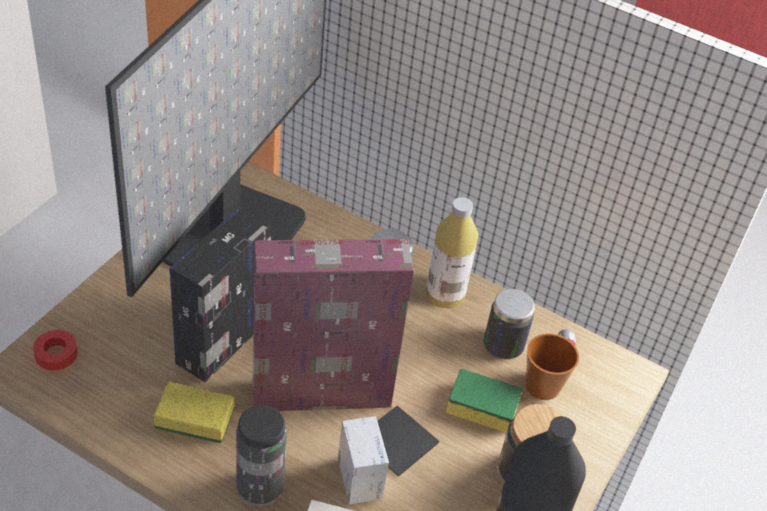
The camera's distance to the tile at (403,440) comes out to 1.60 m.
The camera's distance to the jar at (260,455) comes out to 1.42 m.
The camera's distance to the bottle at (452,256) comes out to 1.70 m.
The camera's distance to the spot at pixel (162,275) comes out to 1.78 m.
